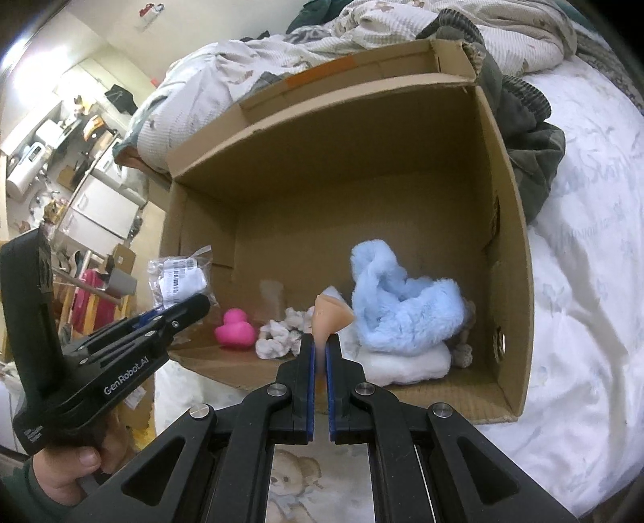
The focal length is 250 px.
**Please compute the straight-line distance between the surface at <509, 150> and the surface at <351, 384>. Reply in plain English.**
My estimate is 22.5 cm.

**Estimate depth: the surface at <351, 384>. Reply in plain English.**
I'd estimate 8.4 cm.

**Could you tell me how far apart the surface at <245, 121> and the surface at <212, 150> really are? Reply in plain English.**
My estimate is 17.4 cm.

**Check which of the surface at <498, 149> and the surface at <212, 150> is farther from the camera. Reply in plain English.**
I think the surface at <212, 150>.

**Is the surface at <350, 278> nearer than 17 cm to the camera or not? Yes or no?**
No.

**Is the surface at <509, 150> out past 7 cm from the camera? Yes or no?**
Yes.

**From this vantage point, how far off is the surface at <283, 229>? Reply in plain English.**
26.8 cm.

